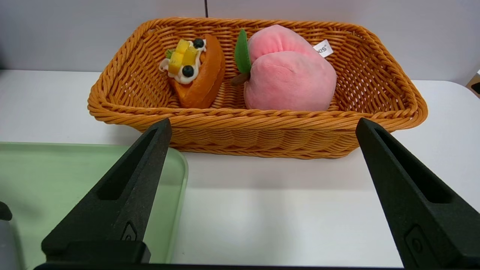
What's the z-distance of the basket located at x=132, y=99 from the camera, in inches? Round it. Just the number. 10
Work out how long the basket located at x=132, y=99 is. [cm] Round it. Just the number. 29
